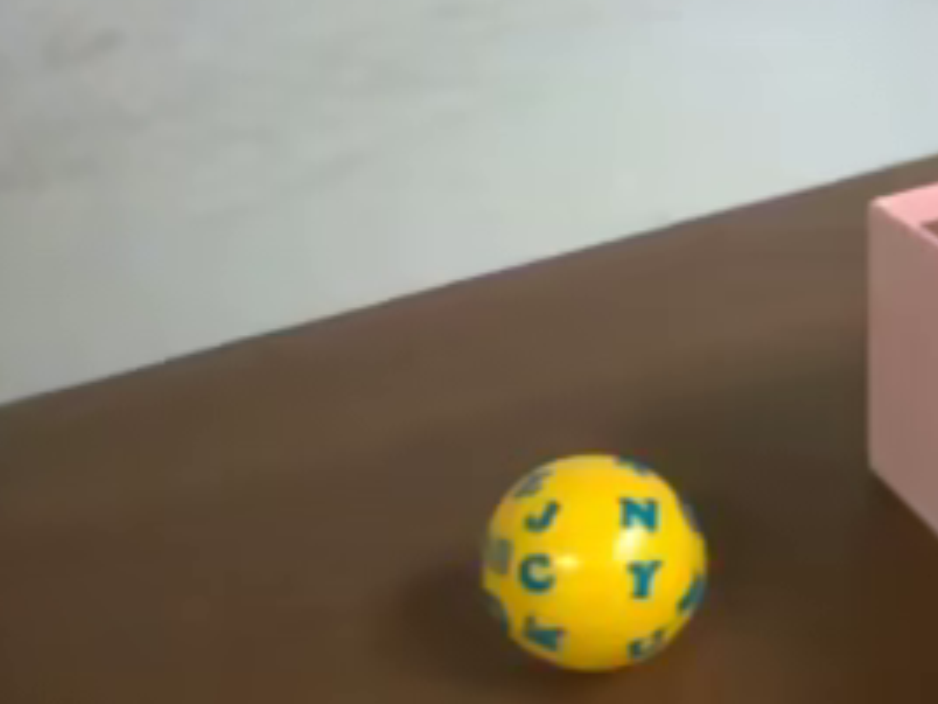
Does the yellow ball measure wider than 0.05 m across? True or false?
True
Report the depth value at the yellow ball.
Around 0.319 m.
